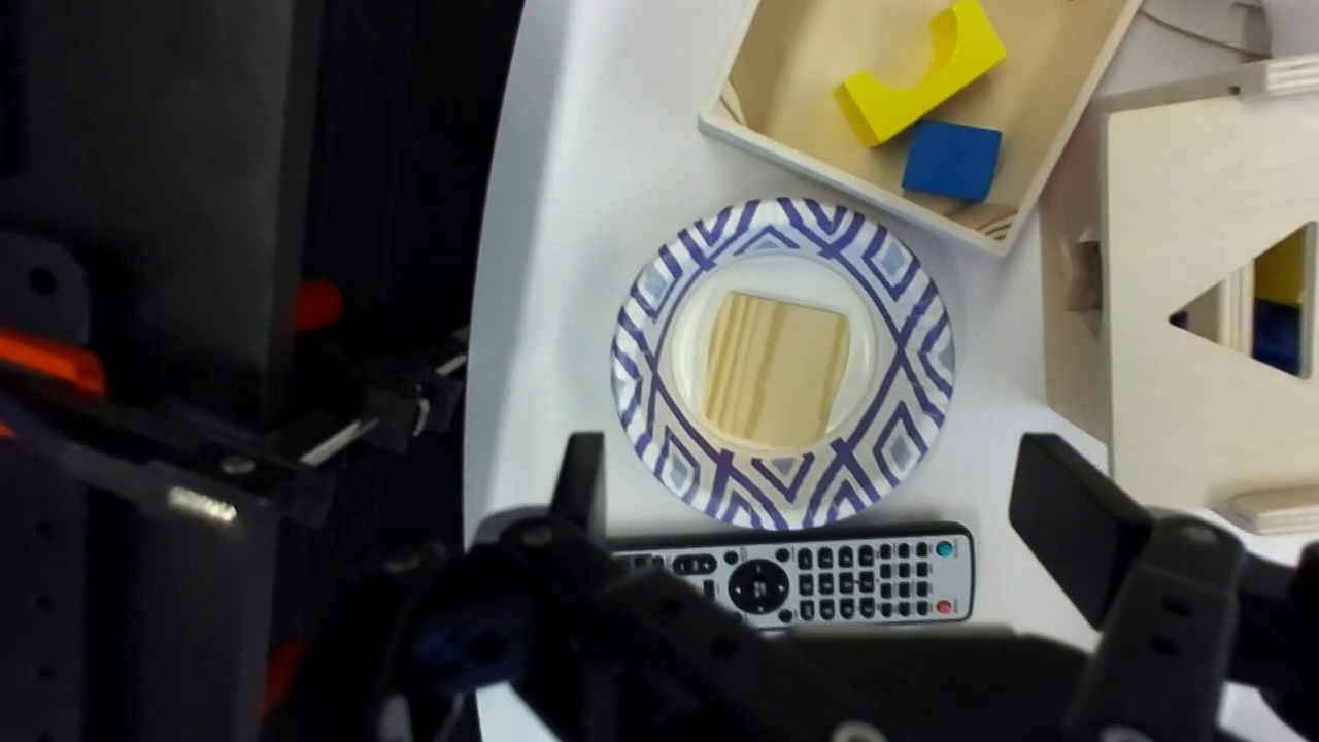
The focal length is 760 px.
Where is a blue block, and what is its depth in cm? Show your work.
Pixel: (954, 161)
Endpoints: (906, 152), (996, 169)
Apparent size = √((996 − 906)² + (169 − 152)²) = 92 px
Real size ≈ 3.7 cm
Depth = focal length × real size ÷ apparent size = 760 × 3.7 ÷ 92 = 30.6 cm
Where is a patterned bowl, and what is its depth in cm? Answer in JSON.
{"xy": [642, 362], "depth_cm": 34.6}
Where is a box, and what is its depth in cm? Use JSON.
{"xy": [1155, 412], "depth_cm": 23.5}
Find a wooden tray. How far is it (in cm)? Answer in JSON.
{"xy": [810, 52], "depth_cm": 33.1}
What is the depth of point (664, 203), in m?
0.349
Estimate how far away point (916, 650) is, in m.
0.093
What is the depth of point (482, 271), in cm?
35.7
